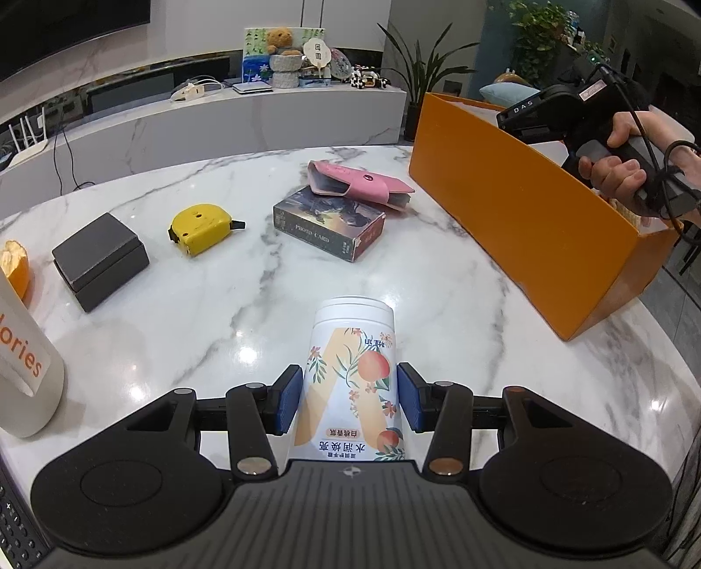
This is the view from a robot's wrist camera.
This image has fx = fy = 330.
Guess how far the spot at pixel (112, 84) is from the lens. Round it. Estimated at 85 centimeters.
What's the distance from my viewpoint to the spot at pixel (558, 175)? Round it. The camera is 20 centimeters from the spot at pixel (558, 175).
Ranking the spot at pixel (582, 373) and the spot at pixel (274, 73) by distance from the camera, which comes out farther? The spot at pixel (274, 73), by depth.
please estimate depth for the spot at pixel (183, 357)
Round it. It's roughly 18 centimeters from the lens.
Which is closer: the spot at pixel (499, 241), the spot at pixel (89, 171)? It's the spot at pixel (499, 241).
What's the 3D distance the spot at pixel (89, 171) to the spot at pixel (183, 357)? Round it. I'd say 121 centimeters.
